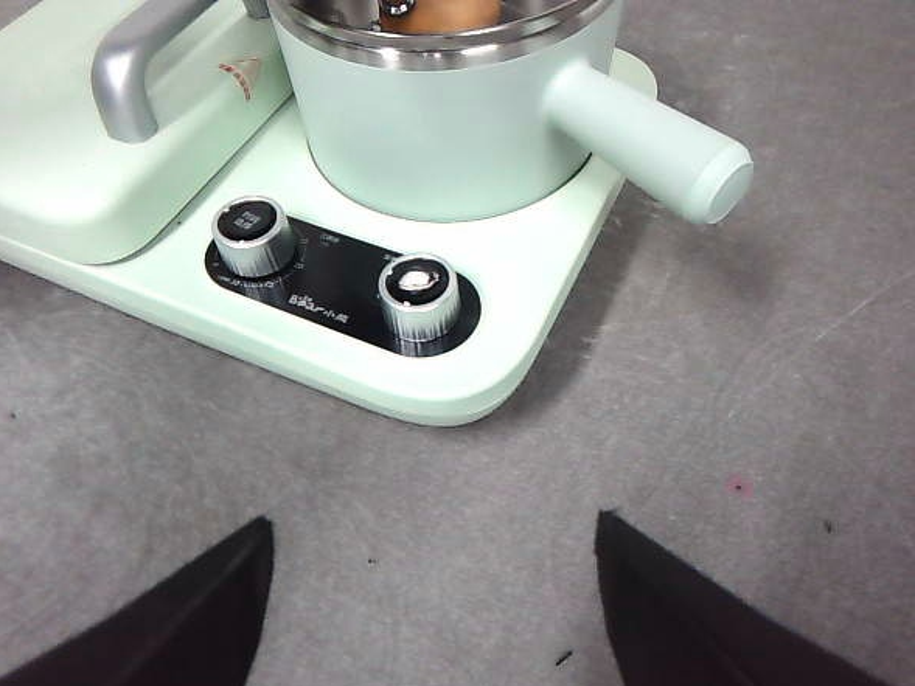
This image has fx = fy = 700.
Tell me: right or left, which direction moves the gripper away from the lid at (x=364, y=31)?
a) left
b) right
b) right
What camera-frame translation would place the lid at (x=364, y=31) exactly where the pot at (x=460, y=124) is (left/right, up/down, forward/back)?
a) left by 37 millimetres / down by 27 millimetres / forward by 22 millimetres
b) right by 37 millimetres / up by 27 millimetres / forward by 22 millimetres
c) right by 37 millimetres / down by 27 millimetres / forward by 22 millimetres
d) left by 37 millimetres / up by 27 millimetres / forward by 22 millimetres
c) right by 37 millimetres / down by 27 millimetres / forward by 22 millimetres
